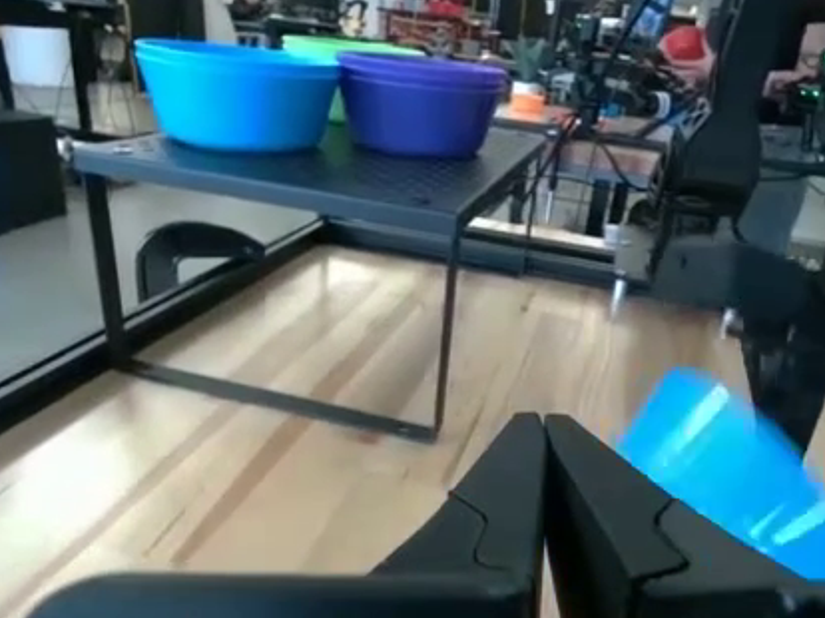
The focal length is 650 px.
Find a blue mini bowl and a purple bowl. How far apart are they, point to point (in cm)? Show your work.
Blue mini bowl: pixel (242, 98), depth ≈ 36.7 cm
Purple bowl: pixel (415, 120), depth ≈ 42.1 cm
Offset in the image plane ≈ 9.3 cm
Depth offset = 42.1 − 36.7 = 5.4 cm
Distance = √(offset in the image plane² + depth offset²) = √(9.3² + 5.4²) = 10.8 cm
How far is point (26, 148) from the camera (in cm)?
296.2
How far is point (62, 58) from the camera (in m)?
3.767
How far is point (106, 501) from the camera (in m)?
0.302
